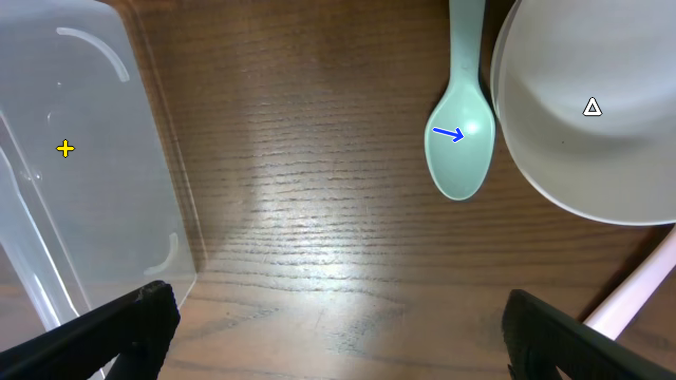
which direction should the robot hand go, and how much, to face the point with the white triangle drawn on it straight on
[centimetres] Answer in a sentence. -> The lateral and vertical move bringing the gripper in line with the point with the white triangle drawn on it is 12.2 cm to the right and 3.9 cm up.
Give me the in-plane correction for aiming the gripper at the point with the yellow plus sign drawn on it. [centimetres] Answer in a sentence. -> The gripper is lined up with the point with the yellow plus sign drawn on it once it moves 15.5 cm to the left and 1.2 cm up.
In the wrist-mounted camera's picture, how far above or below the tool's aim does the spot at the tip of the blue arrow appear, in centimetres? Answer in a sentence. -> In the gripper frame, the vertical correction needed to align with the spot at the tip of the blue arrow is 2.6 cm up.
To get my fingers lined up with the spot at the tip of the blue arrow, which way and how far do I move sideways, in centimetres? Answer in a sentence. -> The lateral offset of the spot at the tip of the blue arrow from the gripper fingertips is 6.0 cm to the right.
